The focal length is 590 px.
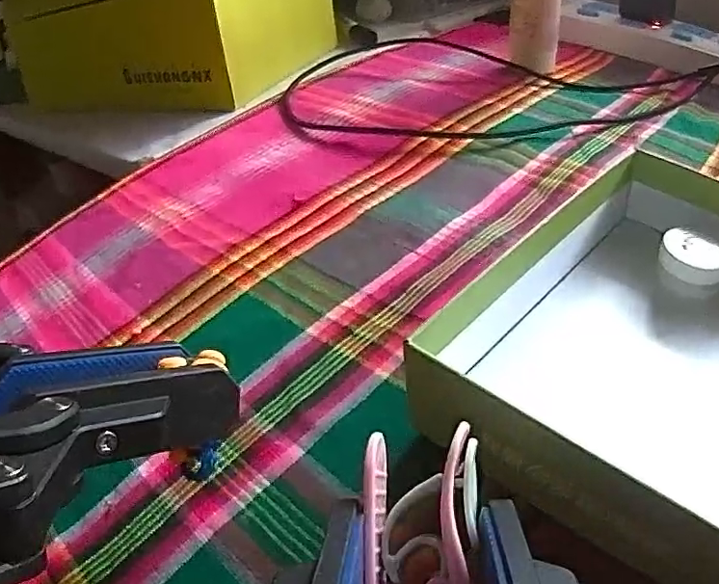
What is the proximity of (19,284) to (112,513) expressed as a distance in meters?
0.16

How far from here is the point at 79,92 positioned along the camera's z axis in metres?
0.45

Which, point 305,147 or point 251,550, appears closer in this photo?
point 251,550

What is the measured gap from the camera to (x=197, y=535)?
155mm

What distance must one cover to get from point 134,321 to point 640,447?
194 millimetres

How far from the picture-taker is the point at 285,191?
11.42 inches

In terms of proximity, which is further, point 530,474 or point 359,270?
point 359,270

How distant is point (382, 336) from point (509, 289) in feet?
0.16

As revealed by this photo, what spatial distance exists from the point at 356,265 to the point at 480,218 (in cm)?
6.0

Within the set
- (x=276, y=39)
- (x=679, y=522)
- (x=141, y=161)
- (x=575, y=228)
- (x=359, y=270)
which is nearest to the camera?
(x=679, y=522)

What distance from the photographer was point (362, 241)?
25.0 centimetres

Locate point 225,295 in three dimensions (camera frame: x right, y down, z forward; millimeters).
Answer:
(-54, 1, 236)

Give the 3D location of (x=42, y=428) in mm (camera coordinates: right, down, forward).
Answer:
(-57, 22, 94)

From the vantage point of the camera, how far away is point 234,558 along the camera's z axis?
5.86 inches

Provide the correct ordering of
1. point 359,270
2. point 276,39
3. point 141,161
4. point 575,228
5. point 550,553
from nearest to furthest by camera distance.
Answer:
point 550,553
point 575,228
point 359,270
point 141,161
point 276,39

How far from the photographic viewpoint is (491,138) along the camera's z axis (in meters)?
0.31

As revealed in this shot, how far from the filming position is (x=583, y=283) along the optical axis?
210 mm

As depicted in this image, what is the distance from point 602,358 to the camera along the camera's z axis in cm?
18.2

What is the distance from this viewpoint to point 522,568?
0.281 ft

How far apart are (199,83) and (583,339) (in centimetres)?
31.5

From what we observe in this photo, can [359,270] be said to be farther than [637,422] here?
Yes

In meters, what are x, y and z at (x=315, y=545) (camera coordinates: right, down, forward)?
(-0.013, 0.068, 0.149)

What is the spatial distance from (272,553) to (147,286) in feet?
0.47
